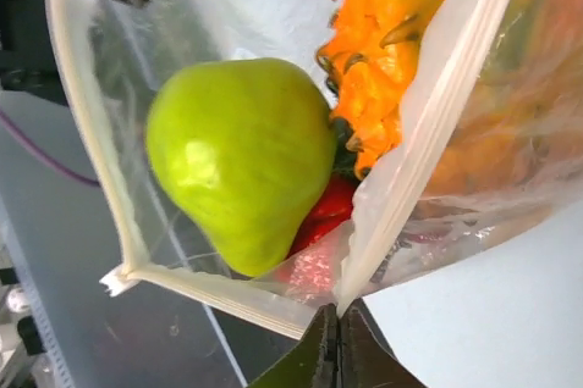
Quick check: width of the green apple-like fruit? Answer: I'd estimate 6.9 centimetres.
